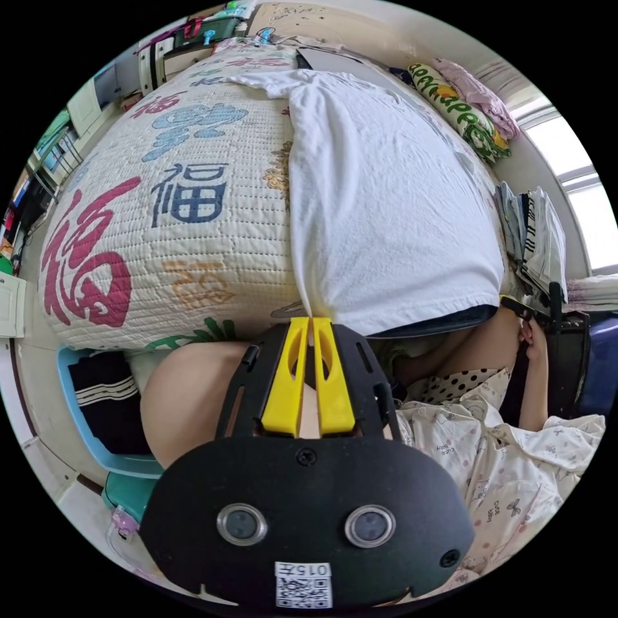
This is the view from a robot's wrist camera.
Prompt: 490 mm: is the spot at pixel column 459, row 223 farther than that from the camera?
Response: no

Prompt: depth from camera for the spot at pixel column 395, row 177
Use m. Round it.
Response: approximately 0.22 m

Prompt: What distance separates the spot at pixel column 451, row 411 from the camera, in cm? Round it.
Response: approximately 33 cm

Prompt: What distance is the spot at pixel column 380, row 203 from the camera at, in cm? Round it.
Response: approximately 21 cm

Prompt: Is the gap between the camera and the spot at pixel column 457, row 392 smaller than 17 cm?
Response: no

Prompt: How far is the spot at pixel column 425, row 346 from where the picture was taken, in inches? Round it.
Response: approximately 26 in

